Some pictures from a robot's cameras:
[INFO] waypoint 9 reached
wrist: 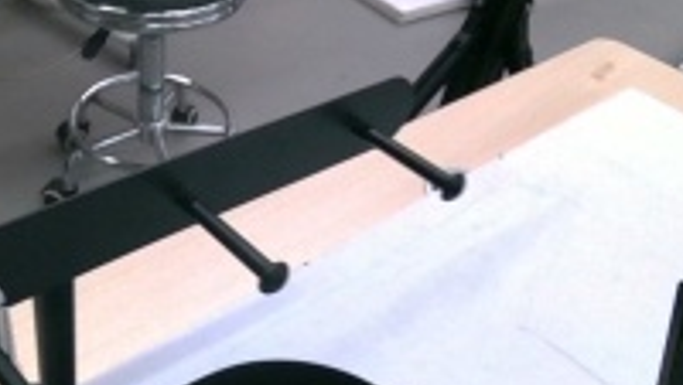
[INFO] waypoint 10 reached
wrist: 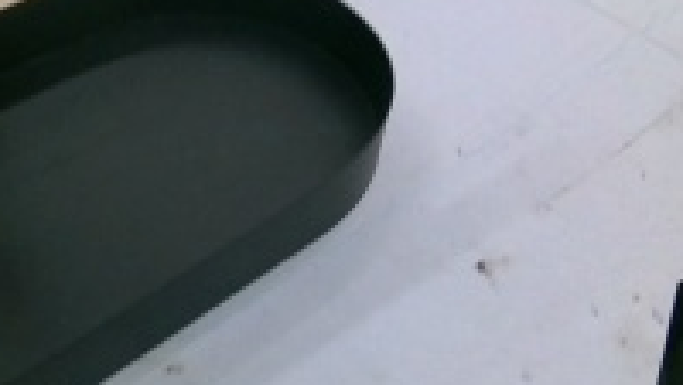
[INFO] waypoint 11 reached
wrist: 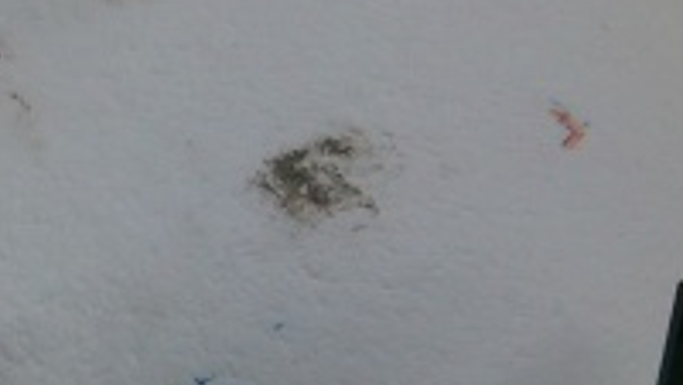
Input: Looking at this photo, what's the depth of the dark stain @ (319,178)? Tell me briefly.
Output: Maybe 0.15 meters.
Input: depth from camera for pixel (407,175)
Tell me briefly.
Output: Depth: 0.16 meters.
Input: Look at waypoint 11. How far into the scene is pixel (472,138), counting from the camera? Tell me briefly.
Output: The depth is 0.17 meters.
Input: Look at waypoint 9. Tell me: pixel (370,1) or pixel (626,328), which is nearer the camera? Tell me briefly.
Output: Pretty sure it's pixel (626,328).
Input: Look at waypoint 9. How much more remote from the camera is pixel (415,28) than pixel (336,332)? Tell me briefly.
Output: It's 1.89 meters deeper.
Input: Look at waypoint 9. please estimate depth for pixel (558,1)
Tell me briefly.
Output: Close to 2.54 meters.
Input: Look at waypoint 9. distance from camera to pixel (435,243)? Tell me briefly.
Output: Estimated at 0.49 meters.
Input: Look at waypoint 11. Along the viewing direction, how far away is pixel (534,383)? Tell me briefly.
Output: That's 0.13 meters.
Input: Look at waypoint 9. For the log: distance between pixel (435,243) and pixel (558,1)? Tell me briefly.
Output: 2.23 meters or so.
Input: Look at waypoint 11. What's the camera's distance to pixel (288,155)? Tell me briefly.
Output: 0.16 meters from the camera.
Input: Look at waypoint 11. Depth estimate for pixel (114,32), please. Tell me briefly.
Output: Maybe 0.17 meters.
